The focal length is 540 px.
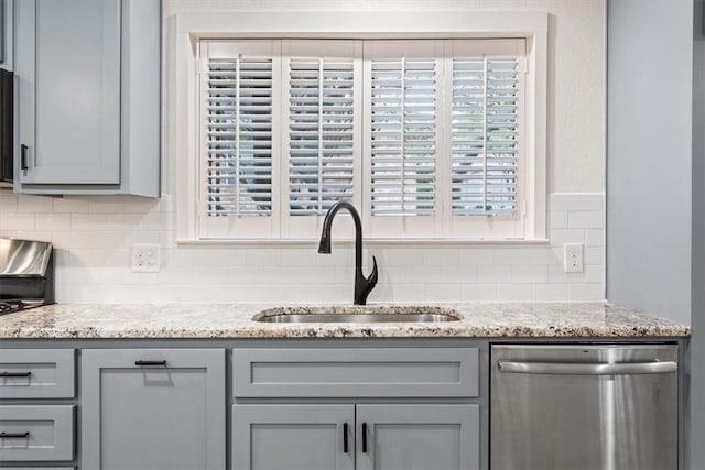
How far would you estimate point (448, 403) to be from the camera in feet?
5.84

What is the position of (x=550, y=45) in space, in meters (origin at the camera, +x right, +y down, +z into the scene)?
(0.88, -0.84, 2.39)

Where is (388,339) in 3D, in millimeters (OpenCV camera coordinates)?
(118, 345, 1774)

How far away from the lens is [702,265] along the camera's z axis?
1725 mm

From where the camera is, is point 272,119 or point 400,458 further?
point 272,119

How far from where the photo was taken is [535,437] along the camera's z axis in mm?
1778

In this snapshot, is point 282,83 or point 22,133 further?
point 282,83

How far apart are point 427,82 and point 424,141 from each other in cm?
27

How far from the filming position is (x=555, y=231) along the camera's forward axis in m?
2.39

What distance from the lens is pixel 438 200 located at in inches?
95.7

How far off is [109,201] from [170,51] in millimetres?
720

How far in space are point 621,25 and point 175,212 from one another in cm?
205

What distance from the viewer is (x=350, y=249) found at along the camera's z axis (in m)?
2.40

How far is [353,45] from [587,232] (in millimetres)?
1341

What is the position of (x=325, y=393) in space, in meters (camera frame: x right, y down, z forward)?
(-0.09, 0.52, 1.77)

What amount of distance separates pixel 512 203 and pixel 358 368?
3.68ft

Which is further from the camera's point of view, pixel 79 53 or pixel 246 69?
pixel 246 69

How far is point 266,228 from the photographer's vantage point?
244 cm

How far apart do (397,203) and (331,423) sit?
1049 millimetres

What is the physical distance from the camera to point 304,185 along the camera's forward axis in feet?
7.96

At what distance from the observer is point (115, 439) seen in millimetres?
1783
